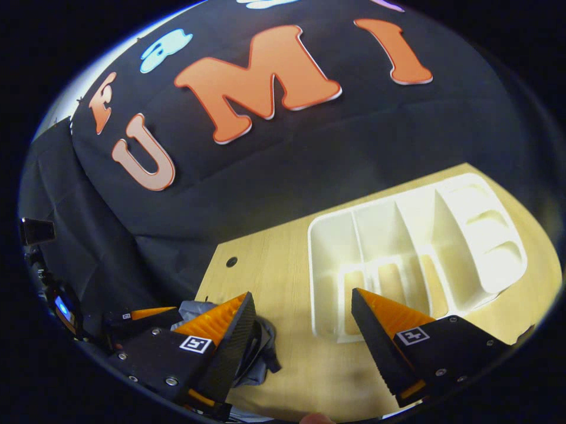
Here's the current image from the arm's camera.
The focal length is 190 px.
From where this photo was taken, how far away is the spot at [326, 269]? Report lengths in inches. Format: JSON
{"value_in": 13.6}
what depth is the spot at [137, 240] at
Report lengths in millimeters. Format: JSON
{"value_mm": 841}
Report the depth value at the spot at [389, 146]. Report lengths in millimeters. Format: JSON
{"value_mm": 461}
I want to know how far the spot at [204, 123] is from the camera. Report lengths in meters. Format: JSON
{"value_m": 0.448}
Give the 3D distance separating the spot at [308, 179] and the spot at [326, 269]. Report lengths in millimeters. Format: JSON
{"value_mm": 332}
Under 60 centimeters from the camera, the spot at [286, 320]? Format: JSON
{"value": true}
